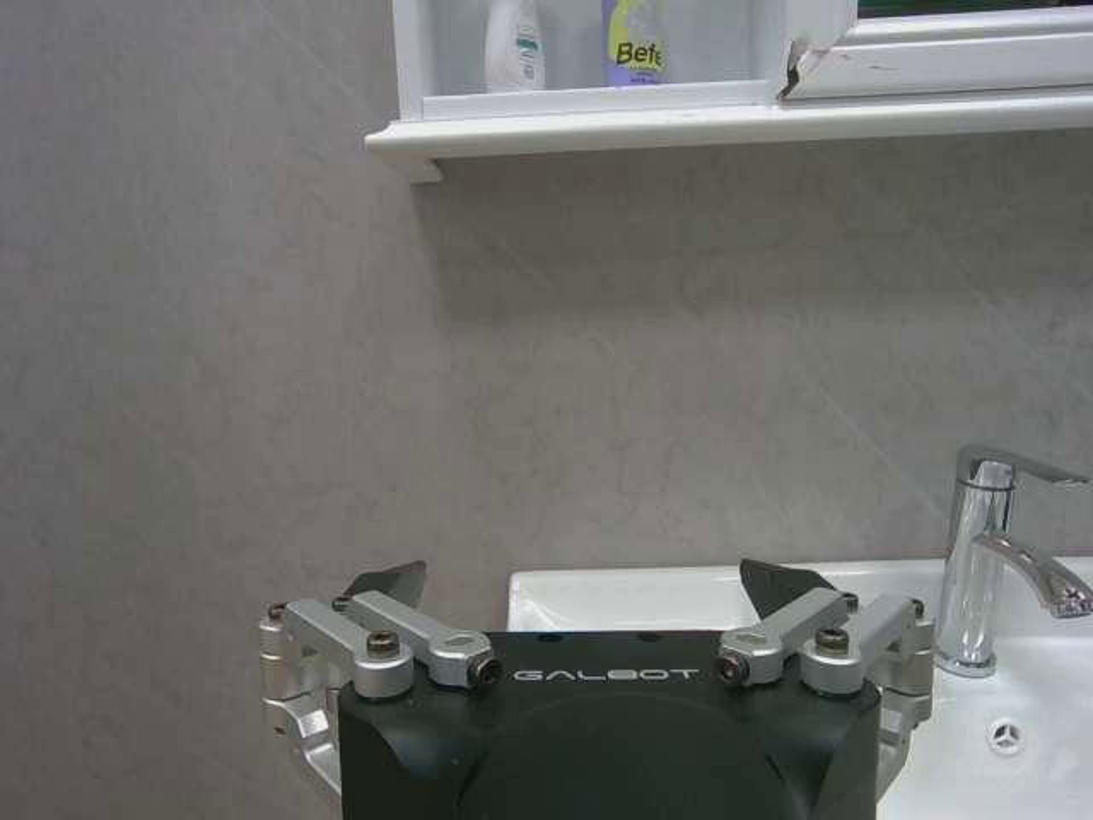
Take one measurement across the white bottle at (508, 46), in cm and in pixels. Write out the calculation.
Physical span ≈ 4.2 cm
Edges: (485, 46), (542, 46)
Span in the image = 542 − 485 = 57 px
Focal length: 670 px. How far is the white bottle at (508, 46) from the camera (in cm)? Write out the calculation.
Distance from the camera = focal length × physical span / span in the image = 670 × 4.2 / 57 = 49.4 cm
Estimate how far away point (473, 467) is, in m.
0.636
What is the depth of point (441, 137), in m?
0.465
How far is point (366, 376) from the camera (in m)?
0.626
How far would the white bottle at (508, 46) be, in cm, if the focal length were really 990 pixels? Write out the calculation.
Distance from the camera = focal length × physical span / span in the image = 990 × 4.2 / 57 = 72.9 cm
